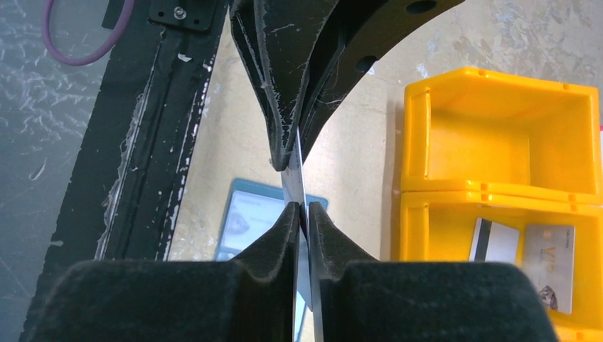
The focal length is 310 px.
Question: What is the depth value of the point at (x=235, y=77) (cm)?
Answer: approximately 35.3 centimetres

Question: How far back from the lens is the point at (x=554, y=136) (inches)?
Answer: approximately 13.2 inches

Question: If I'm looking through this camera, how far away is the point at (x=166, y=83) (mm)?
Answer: approximately 339 millimetres

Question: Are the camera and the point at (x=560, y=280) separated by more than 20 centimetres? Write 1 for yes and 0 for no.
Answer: 1

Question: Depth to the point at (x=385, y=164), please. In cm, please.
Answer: approximately 35.3 centimetres

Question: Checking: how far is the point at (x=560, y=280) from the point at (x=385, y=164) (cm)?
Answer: approximately 20.7 centimetres

